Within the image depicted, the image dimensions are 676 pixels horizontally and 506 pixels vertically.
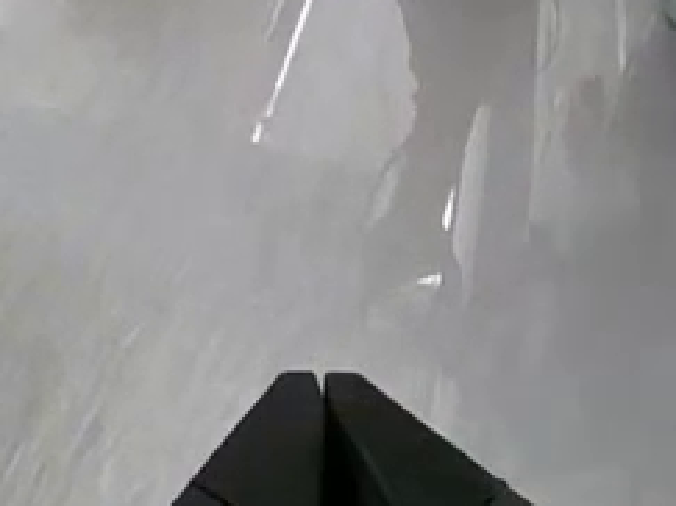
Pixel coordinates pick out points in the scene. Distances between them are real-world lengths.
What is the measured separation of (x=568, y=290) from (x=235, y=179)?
0.157 meters

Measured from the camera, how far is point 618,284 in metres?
0.404

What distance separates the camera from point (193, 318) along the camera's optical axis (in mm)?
364

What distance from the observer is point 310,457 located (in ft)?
0.263

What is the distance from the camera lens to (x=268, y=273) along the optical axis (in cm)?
38.6

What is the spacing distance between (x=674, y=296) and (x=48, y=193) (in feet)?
0.921

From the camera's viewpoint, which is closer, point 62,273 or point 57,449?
point 57,449

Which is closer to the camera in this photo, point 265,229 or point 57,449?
point 57,449

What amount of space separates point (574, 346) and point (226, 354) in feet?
0.464

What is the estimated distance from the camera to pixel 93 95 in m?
0.454

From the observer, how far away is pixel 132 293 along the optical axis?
1.213ft

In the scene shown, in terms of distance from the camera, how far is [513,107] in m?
0.484

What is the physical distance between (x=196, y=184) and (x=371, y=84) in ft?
0.395

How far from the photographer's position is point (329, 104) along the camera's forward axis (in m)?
0.468

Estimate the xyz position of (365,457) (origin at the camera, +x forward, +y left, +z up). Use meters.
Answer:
(0.081, -0.002, -0.018)

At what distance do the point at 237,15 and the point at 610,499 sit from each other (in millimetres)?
329

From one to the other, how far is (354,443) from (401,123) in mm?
389

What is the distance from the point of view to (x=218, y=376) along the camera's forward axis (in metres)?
0.347

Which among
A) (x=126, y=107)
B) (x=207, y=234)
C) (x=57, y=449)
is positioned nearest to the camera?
(x=57, y=449)

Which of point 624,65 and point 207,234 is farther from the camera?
point 624,65

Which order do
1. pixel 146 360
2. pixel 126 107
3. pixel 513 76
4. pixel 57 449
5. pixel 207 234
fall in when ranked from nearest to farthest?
pixel 57 449 → pixel 146 360 → pixel 207 234 → pixel 126 107 → pixel 513 76

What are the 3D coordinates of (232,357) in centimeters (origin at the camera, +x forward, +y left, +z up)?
(35.4, 4.2, -4.1)

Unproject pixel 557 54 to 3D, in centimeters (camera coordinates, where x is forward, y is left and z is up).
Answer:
(52.0, -12.1, 11.1)
